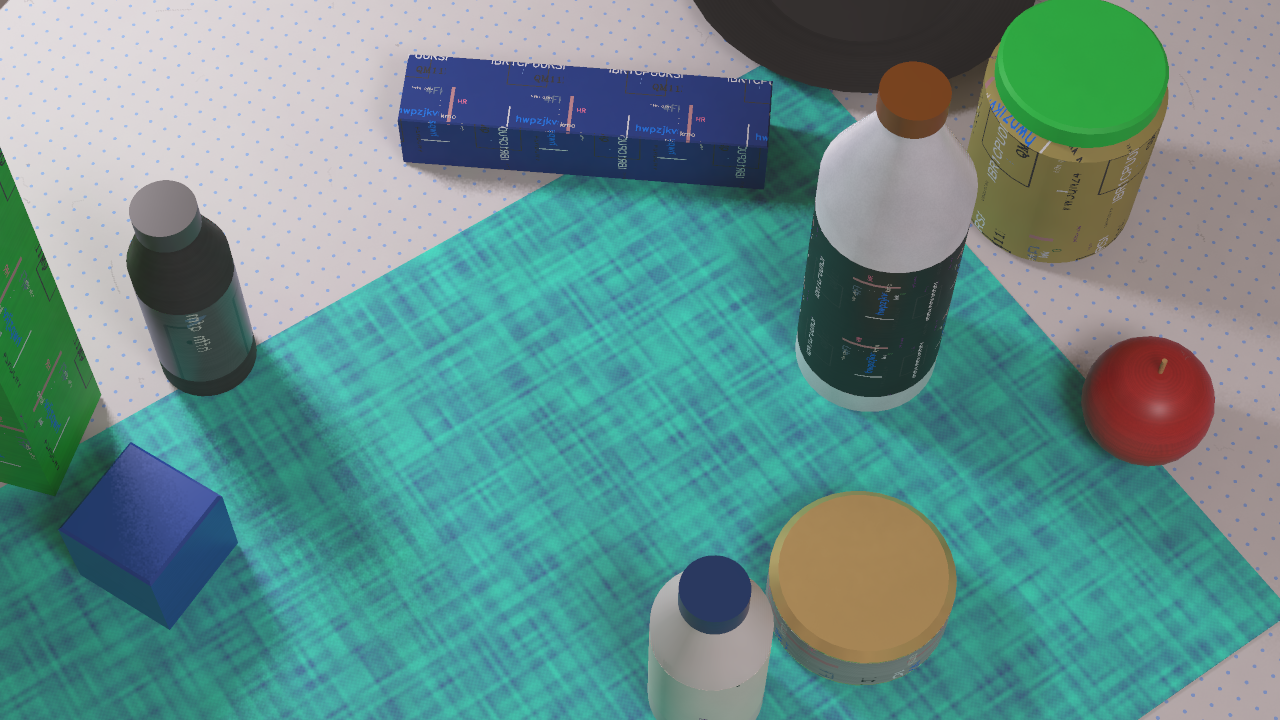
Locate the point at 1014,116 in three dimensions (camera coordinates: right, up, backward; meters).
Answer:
(0.176, 0.114, -1.073)

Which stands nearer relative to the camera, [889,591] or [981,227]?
[889,591]

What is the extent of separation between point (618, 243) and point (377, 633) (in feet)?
0.786

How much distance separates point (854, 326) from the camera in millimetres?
1045

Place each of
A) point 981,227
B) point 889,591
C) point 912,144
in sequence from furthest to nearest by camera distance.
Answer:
point 981,227 > point 889,591 > point 912,144

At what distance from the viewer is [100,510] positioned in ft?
3.356

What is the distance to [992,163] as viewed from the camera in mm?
1108

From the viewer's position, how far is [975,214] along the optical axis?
115.2 centimetres

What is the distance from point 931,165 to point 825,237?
0.223 feet

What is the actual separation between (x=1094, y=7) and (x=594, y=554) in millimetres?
353

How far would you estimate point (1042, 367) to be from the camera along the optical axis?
1.124m

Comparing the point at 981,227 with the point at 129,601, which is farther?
the point at 981,227

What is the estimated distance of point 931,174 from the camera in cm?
96.3

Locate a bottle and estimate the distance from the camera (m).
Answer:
(709, 644), 0.947 m

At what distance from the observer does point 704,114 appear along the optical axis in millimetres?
1150

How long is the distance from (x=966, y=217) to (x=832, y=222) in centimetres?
5.8

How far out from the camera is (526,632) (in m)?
1.052

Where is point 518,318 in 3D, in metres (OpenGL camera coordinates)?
(-0.060, 0.021, -1.135)
